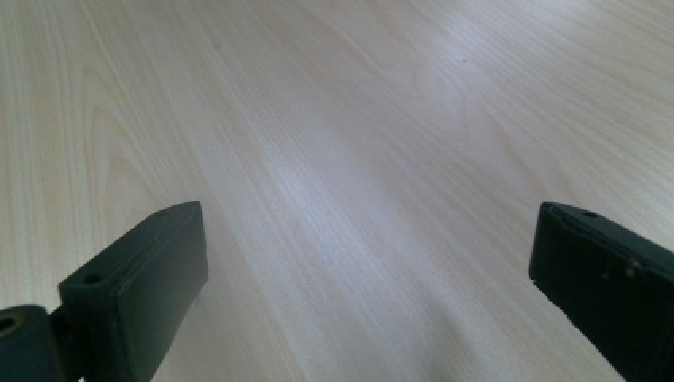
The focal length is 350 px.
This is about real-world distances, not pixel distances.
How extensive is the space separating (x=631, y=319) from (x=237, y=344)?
0.392ft

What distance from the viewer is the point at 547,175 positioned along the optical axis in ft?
0.557

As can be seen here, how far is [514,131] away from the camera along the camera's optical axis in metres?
0.185

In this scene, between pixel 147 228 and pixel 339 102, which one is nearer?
pixel 147 228

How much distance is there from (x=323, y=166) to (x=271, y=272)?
5.9 cm

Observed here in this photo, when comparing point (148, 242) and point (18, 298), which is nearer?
point (148, 242)

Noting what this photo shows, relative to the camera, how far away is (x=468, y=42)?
0.225 meters

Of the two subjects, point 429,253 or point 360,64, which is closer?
point 429,253

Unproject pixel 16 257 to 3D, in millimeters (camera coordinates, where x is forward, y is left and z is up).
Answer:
(150, 140, -29)

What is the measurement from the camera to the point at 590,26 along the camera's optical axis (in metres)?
0.233

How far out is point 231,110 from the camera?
0.194m

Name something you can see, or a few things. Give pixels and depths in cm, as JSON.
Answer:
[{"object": "tabletop", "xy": [334, 134], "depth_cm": 18.4}]

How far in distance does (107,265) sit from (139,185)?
0.119 m

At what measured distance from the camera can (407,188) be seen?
0.545 ft

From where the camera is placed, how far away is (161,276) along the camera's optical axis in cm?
7.1

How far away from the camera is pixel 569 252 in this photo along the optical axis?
0.262 ft

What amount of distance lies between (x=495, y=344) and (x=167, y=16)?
27.8 centimetres

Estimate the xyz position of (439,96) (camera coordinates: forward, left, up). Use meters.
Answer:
(0.198, -0.060, 0.055)
